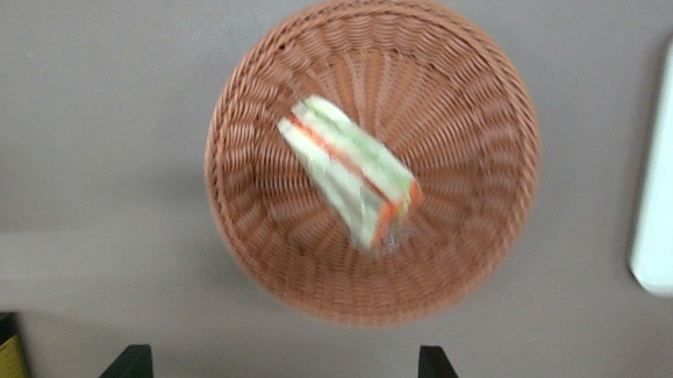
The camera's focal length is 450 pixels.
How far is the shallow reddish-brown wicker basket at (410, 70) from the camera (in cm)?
38.8
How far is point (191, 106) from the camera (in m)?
0.435
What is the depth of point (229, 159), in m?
0.404
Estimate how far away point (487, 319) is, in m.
0.493
